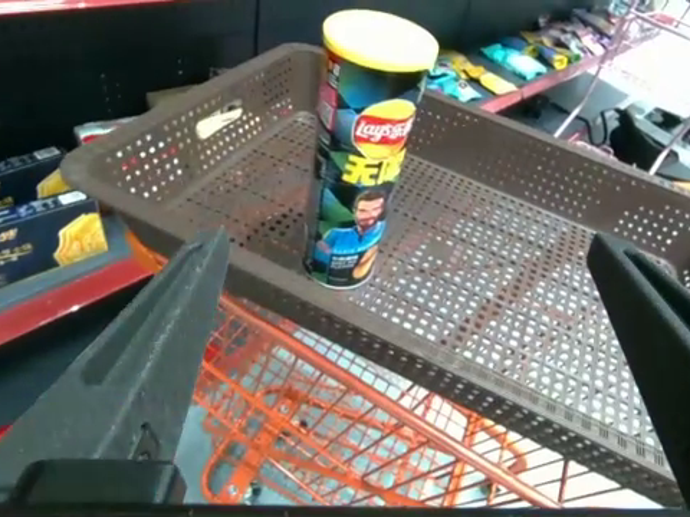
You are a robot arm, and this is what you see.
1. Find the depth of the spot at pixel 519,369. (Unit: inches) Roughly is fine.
The camera is separated from the spot at pixel 519,369 by 15 inches.
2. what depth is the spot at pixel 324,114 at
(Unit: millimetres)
Along the camera's viewing axis, the spot at pixel 324,114 is 334 millimetres out.
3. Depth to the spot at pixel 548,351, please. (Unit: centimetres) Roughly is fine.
The depth of the spot at pixel 548,351 is 41 centimetres.
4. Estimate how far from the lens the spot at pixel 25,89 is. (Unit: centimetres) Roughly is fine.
The spot at pixel 25,89 is at a depth of 76 centimetres.
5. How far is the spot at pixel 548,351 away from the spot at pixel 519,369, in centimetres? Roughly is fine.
The distance of the spot at pixel 548,351 from the spot at pixel 519,369 is about 4 centimetres.
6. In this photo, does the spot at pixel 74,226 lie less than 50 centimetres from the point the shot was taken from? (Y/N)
N
